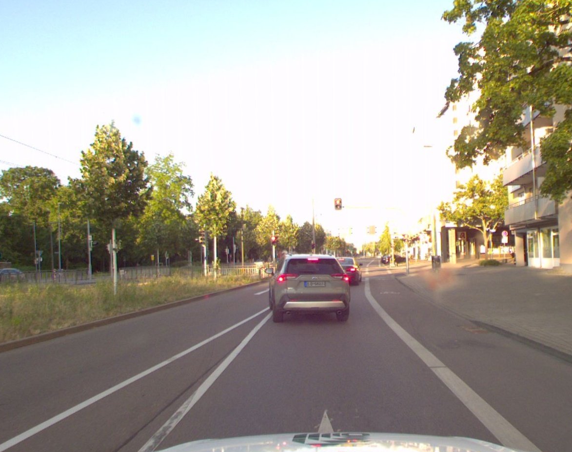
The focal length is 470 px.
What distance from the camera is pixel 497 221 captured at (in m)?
53.2

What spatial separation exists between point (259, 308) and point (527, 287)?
1017cm

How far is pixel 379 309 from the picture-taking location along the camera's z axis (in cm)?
1383

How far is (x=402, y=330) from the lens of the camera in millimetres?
9878

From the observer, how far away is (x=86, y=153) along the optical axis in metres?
16.3

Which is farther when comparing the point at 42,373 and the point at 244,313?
the point at 244,313

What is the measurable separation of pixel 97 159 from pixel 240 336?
9.52m

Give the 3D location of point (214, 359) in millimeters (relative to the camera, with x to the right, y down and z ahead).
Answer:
(-1066, 2033, 7274)

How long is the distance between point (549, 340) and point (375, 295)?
10.9 meters

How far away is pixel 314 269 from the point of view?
1067 centimetres

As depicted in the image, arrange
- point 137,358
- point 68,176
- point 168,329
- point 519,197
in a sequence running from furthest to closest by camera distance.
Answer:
point 519,197, point 68,176, point 168,329, point 137,358

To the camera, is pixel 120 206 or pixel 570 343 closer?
pixel 570 343

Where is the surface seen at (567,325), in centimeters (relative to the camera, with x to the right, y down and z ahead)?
(549, 190, 864)

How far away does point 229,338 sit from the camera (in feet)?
30.2

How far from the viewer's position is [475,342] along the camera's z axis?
8.18 meters

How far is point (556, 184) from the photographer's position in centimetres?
1327

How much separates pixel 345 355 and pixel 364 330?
266 centimetres

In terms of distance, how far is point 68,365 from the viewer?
23.5 feet

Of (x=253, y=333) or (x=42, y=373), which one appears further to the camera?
(x=253, y=333)

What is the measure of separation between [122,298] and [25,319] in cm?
425

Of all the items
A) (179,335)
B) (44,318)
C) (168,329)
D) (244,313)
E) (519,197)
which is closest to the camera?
(179,335)

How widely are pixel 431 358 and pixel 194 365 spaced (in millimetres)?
3532

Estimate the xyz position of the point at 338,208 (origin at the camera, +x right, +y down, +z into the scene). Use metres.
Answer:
(4.20, -1.30, 36.70)
